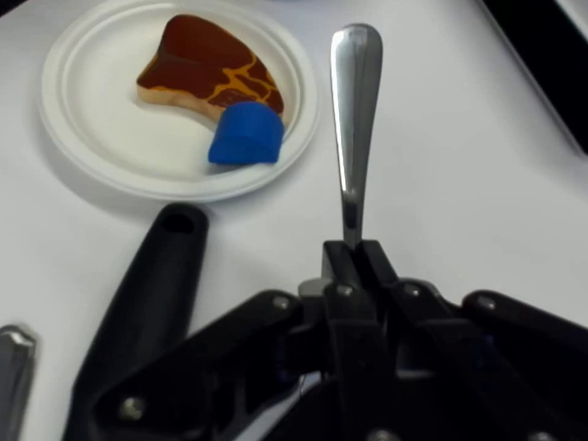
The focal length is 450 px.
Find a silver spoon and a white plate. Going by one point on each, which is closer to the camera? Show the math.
Silver spoon: pixel (357, 104), depth ≈ 16.4 cm
White plate: pixel (111, 139), depth ≈ 24.0 cm
Comparison: 16.4 < 24.0
Closer to the camera: silver spoon
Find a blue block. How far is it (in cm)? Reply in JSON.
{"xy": [246, 133], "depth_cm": 22.1}
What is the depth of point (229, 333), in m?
0.11
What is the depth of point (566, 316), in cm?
23.6
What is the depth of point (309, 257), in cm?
22.8
